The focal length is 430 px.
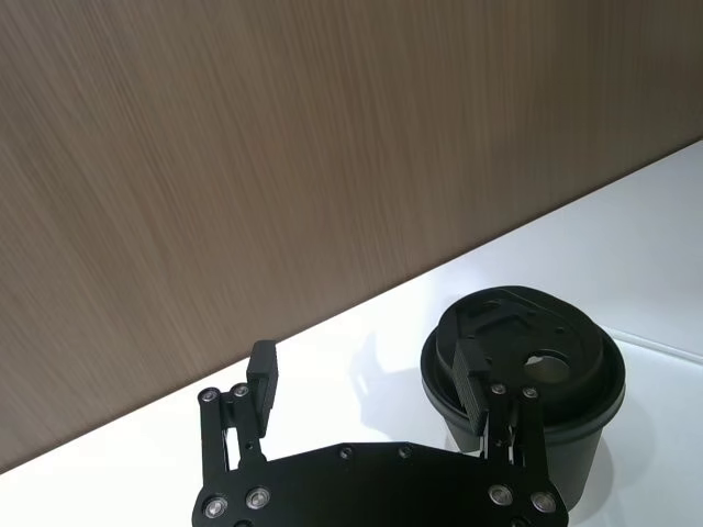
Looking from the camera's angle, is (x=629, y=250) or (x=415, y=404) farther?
(x=629, y=250)

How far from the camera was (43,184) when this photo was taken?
29.3 centimetres

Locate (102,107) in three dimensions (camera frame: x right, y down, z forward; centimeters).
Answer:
(-16.9, -10.8, 29.2)

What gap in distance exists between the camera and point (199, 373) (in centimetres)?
39.8

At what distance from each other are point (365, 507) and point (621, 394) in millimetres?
124

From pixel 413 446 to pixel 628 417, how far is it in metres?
0.216

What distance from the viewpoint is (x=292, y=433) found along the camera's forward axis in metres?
0.317

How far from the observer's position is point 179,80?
0.305 m

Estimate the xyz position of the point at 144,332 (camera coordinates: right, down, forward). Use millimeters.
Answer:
(-173, 56, 361)

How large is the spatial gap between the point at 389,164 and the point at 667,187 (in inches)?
13.87

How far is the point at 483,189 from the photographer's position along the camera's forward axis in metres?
0.463

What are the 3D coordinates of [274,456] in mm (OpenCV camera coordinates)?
(-54, 135, 305)

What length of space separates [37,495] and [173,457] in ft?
0.342

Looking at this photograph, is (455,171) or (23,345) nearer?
(23,345)

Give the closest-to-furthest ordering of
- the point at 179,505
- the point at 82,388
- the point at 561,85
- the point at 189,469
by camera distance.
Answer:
the point at 179,505 < the point at 189,469 < the point at 82,388 < the point at 561,85

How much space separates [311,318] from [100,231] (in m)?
0.200

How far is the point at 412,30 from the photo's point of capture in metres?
0.363

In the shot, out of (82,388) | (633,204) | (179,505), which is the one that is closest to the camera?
(179,505)

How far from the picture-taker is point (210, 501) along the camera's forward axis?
0.109m

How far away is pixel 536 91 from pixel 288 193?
0.281 metres

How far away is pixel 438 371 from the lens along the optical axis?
0.641 ft

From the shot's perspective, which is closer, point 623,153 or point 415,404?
point 415,404

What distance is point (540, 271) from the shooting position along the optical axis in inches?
16.43
